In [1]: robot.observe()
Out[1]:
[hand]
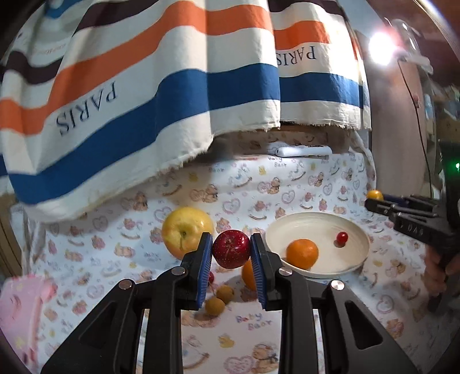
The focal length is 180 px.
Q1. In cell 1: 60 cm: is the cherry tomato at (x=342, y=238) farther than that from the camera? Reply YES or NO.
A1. NO

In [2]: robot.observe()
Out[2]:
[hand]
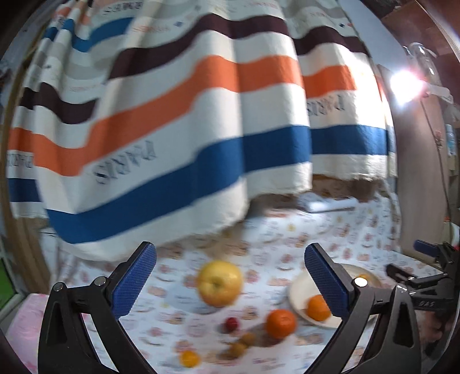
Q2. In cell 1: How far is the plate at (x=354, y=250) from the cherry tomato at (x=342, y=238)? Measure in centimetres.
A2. 3.4 cm

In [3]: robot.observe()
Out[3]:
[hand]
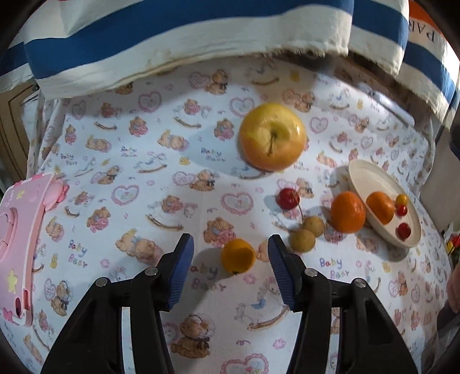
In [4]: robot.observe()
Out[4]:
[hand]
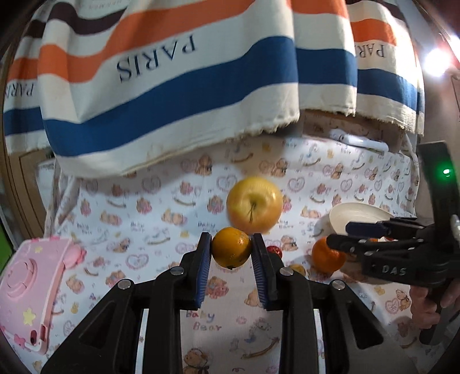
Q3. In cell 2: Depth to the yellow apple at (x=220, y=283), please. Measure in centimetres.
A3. 27.5 cm

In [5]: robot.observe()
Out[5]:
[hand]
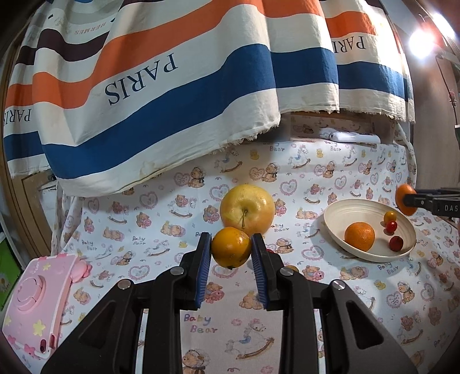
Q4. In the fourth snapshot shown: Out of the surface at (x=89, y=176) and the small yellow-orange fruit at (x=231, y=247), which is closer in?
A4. The small yellow-orange fruit at (x=231, y=247)

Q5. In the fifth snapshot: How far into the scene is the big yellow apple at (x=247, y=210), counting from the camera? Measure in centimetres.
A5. 26.3 cm

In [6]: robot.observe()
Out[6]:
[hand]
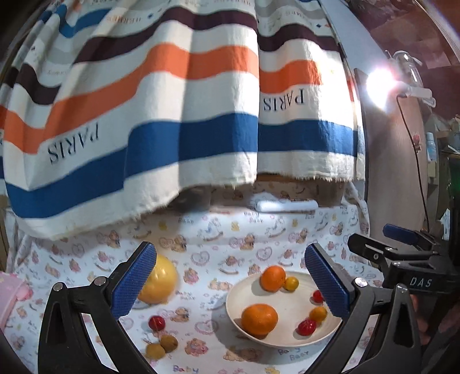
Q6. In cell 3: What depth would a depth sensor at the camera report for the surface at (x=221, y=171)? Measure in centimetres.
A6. 23.0 cm

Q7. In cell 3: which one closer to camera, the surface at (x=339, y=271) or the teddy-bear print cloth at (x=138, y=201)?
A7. The surface at (x=339, y=271)

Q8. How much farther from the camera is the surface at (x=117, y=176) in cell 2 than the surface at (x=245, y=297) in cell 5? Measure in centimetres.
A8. 8.8 cm

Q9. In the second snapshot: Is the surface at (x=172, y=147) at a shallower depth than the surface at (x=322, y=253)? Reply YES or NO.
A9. NO

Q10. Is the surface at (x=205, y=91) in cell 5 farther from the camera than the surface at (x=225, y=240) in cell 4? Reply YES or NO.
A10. YES

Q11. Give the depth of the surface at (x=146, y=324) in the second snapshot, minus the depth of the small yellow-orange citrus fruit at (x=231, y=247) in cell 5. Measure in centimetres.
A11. 11.7 cm

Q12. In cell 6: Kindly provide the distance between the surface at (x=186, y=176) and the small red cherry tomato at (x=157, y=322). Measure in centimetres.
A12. 23.3 cm

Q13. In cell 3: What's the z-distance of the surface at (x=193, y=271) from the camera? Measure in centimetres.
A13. 13.7 cm

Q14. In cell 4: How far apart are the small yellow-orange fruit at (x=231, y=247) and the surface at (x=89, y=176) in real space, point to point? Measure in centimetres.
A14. 23.8 cm

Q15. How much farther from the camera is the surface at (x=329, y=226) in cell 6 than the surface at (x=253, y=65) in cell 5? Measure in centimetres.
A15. 22.1 cm

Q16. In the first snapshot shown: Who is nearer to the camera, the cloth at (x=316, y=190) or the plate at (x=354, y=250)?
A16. The plate

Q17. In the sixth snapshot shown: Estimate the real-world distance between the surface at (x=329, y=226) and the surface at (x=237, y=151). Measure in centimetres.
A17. 31.5 cm

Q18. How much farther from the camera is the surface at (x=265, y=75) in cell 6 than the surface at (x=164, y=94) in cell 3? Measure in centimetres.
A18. 14.9 cm

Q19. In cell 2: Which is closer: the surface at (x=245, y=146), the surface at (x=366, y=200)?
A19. The surface at (x=245, y=146)

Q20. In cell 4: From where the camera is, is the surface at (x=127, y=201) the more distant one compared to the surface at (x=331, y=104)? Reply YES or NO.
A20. YES

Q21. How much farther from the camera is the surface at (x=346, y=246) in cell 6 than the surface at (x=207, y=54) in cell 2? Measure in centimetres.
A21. 18.4 cm

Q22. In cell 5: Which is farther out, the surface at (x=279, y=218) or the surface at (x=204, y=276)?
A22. The surface at (x=279, y=218)

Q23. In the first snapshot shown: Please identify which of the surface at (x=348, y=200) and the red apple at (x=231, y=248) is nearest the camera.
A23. The red apple at (x=231, y=248)

